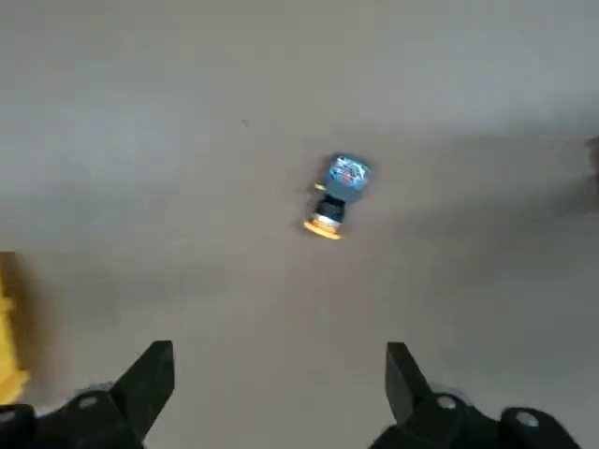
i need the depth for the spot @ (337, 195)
Approximately 34.1 cm
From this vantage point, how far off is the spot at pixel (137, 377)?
Approximately 11.1 cm
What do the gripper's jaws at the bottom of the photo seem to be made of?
They look like black plastic or coated metal, with shiny metal screws.
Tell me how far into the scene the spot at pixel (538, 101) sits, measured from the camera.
Approximately 33.3 cm
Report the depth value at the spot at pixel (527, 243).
Approximately 36.9 cm
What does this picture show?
A small blue, black and yellow-orange object lies on a plain grey surface, with two black gripper jaws reaching in from the bottom.
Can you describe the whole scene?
The camera looks down at a smooth, dull grey surface with soft shadows and faint reflections. A small object with a shiny blue part, a black middle and a yellow-orange end lies near the centre, while the black jaws of a gripper show at the bottom corners. Part of something yellow is visible at the left edge, and a small dark reddish-brown object is cut off at the right edge.
